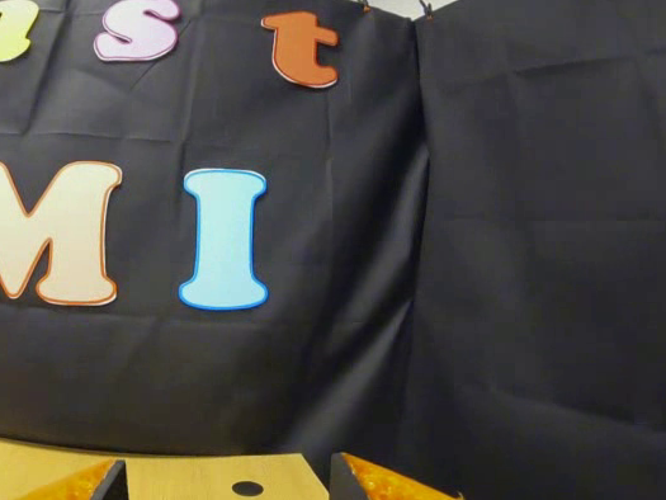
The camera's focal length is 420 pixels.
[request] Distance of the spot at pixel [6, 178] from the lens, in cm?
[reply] approx. 56.0 centimeters
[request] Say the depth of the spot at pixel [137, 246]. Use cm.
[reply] approx. 67.0 centimeters
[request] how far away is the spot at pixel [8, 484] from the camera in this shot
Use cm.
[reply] approx. 36.6 centimeters
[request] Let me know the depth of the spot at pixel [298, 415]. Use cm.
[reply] approx. 79.0 centimeters
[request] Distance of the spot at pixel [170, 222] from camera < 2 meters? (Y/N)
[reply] Y
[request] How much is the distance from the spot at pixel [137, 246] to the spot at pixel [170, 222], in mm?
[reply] approx. 81 millimeters
